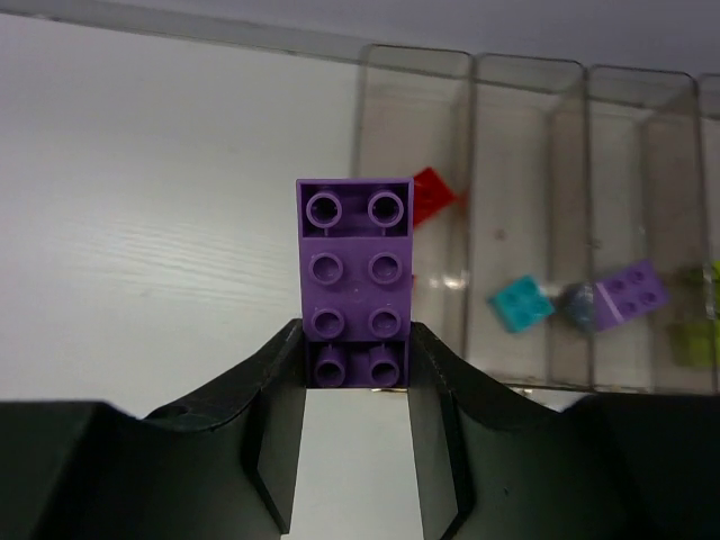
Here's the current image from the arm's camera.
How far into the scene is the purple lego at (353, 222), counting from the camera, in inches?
5.0 inches from the camera.
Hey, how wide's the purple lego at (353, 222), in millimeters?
Probably around 32 millimeters.
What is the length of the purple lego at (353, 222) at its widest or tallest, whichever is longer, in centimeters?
My estimate is 6.2 centimeters.
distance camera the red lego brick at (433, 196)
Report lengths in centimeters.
It's 32.3 centimeters away.
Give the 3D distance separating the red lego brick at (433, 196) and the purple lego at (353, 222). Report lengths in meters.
About 0.208 meters, straight-line.
